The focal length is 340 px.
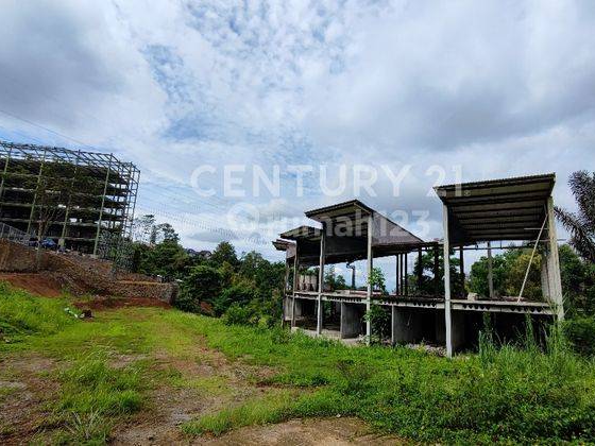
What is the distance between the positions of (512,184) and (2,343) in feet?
49.7

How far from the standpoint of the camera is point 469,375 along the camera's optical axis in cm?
612

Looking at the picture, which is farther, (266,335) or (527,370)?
(266,335)

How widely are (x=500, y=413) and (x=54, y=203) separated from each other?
45411mm

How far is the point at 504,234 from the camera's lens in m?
15.5

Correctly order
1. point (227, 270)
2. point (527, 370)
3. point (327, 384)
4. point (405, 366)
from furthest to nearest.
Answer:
point (227, 270)
point (405, 366)
point (327, 384)
point (527, 370)

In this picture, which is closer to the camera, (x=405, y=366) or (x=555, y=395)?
(x=555, y=395)

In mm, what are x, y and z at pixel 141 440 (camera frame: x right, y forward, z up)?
(-2087, 4872, -2957)

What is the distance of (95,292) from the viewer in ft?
91.8

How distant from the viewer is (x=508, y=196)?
11.0 m

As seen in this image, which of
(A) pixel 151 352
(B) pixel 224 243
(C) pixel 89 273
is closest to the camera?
(A) pixel 151 352

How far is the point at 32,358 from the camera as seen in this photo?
8.98 m

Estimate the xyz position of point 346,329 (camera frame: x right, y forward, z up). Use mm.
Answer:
(2379, 15938, -5027)

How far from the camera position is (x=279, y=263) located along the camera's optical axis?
3695cm

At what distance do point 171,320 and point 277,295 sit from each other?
25.8 feet

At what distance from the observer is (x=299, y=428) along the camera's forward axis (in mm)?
5130

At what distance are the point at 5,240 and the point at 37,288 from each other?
17.7 feet

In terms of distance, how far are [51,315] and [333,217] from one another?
1210 centimetres

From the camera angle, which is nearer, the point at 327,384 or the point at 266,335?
the point at 327,384

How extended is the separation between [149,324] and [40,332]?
643cm

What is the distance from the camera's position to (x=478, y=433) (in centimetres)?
436

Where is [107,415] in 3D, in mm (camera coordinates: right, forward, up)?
(-2868, 5534, -2955)

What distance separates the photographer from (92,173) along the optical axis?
49.9m
